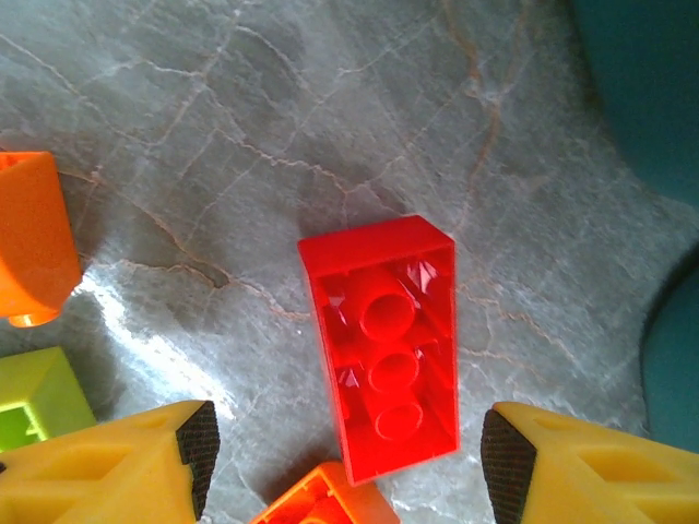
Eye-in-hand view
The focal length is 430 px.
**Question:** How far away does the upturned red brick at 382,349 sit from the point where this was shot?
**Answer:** 4 in

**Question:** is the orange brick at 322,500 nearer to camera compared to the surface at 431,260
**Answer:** No

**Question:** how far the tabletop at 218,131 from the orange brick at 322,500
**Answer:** 4 in

